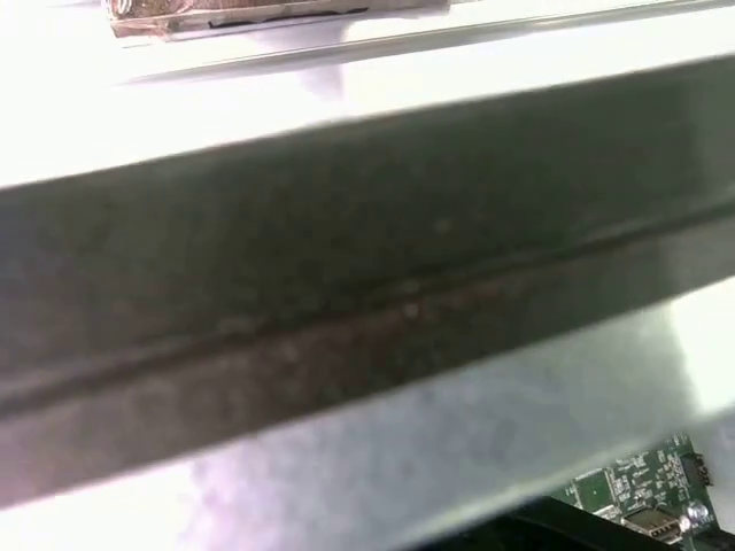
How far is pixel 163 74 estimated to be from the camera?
19.3 centimetres

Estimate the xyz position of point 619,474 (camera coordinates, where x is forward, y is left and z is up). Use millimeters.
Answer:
(183, -103, -79)

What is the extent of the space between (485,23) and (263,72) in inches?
4.45

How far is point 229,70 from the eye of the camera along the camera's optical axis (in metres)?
0.20

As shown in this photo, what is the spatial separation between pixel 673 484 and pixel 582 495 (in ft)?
0.14

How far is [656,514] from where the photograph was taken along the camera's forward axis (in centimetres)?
17.7

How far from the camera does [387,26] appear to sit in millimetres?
214

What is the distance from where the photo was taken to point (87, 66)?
188 millimetres

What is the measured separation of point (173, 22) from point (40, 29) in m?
0.05

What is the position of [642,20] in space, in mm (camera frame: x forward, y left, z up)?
(238, -147, 138)

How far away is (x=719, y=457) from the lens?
0.680 ft

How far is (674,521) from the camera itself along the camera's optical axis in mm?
171

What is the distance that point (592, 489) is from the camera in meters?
0.18

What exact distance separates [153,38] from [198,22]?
0.80 inches

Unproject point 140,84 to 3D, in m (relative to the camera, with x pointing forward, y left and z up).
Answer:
(0.191, 0.095, 0.083)

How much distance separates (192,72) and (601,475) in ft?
0.78

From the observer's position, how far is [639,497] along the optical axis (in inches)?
7.17
